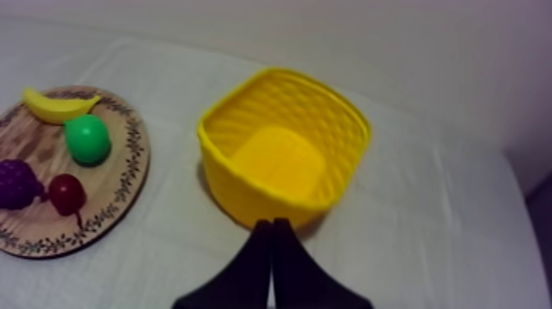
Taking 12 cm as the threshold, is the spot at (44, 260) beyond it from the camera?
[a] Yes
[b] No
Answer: [a]
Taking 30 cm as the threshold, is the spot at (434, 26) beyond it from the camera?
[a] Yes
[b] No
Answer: [a]
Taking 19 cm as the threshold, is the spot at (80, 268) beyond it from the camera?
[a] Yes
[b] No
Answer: [a]
